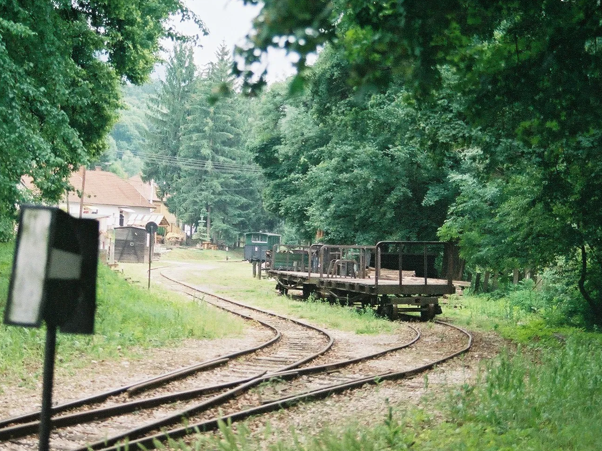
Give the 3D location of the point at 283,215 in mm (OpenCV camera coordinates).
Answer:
(-1112, -631, 43034)

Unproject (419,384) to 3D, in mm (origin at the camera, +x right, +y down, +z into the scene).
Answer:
(1571, 2107, 9350)

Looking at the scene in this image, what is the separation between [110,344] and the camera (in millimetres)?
11072

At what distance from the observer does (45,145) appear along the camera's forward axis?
12872 mm

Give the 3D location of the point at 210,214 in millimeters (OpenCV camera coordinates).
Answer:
(-10246, -1288, 77002)

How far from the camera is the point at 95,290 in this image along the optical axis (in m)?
3.02

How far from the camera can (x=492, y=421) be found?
687 centimetres

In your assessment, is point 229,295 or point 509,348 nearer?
point 509,348

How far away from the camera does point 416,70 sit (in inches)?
214

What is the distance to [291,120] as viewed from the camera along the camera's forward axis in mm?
41628

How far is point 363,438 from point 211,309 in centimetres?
1223

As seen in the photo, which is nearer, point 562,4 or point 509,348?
point 562,4

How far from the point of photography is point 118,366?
9630 millimetres

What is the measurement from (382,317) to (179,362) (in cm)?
890

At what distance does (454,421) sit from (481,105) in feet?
10.4

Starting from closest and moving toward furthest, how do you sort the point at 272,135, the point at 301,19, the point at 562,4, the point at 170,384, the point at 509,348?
the point at 301,19 → the point at 562,4 → the point at 170,384 → the point at 509,348 → the point at 272,135

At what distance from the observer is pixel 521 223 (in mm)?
15637

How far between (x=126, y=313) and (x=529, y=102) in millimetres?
10025

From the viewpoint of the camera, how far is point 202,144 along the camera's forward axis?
7775cm

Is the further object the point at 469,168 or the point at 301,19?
the point at 469,168

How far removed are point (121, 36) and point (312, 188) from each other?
16664 millimetres

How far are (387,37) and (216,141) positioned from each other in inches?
2957

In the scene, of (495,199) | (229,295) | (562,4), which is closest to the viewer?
(562,4)
